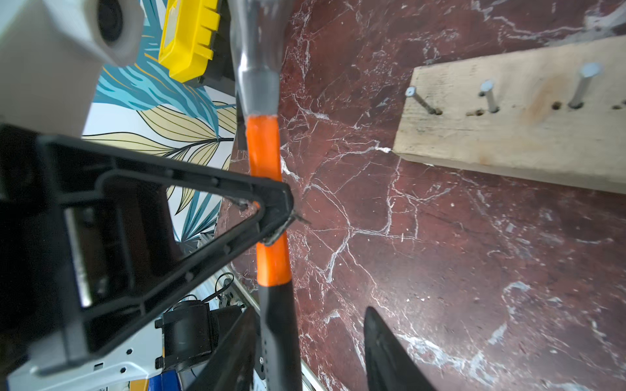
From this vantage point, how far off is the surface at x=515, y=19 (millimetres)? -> About 195 millimetres
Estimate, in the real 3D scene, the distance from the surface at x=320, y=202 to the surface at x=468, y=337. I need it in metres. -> About 0.213 metres
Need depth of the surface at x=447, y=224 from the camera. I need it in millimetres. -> About 214 millimetres
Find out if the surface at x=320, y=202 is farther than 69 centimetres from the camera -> Nope
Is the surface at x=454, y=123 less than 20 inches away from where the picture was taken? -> Yep
